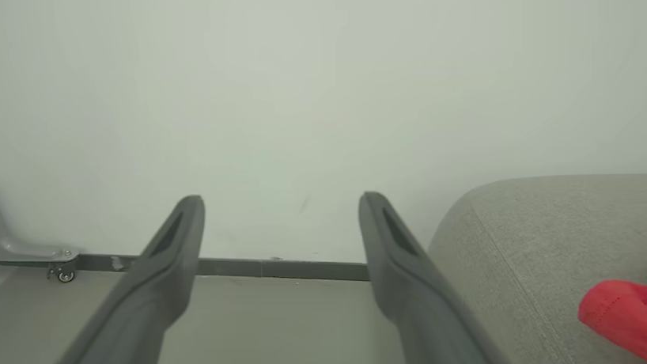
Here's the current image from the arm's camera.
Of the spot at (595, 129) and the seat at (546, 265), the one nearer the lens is the seat at (546, 265).
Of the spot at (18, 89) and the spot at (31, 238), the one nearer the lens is the spot at (18, 89).
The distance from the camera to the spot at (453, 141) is 80 centimetres.
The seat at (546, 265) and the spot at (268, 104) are 54 centimetres apart.
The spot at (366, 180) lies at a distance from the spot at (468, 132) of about 20 centimetres.
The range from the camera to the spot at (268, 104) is 78 centimetres.
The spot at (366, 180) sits 84 centimetres from the camera.
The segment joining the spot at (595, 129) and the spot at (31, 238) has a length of 130 centimetres.
